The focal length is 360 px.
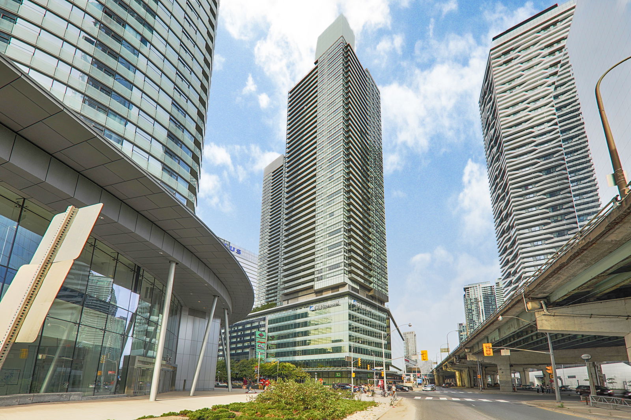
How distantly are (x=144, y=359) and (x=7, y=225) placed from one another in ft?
50.5

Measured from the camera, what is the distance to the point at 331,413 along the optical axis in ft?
56.7

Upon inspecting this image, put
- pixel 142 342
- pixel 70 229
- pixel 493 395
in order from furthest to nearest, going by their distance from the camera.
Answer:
pixel 493 395 > pixel 142 342 > pixel 70 229

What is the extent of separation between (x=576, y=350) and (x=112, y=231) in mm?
63992

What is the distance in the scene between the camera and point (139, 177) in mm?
18531

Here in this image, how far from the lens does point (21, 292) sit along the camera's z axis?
4.06 m

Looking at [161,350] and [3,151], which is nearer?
[3,151]

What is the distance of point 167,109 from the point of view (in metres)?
36.9

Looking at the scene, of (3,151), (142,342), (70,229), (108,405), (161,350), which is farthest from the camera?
(142,342)

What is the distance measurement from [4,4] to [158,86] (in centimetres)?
1230

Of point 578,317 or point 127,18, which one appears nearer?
point 578,317

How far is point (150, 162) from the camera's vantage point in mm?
33719

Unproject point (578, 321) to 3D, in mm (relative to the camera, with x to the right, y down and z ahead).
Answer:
(18038, 7661, 24688)

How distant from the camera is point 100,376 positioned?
2314 centimetres

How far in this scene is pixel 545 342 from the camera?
48719 millimetres

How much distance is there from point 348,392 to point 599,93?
29267 mm

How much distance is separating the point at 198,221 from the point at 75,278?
7.69 m

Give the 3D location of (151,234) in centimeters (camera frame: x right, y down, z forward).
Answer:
(-1062, 157, 2336)

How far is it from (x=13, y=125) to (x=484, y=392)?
7546 cm

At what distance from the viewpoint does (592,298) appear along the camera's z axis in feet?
85.3

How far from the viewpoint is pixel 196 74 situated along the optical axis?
43.6 meters

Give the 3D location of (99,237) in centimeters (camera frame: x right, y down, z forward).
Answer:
(-1352, 172, 2259)

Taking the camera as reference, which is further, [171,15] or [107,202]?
[171,15]
